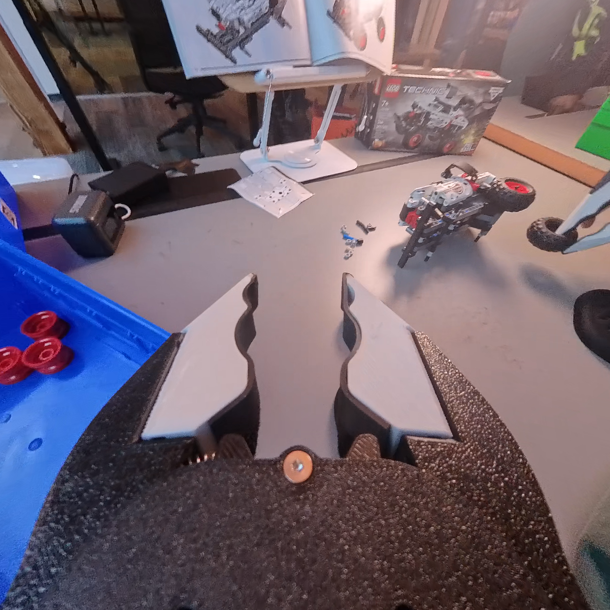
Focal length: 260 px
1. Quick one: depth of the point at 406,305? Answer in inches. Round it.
The camera is 13 in from the point at 406,305.
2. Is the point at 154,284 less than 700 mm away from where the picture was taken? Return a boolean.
true
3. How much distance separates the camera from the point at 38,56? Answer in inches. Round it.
90 in from the camera.
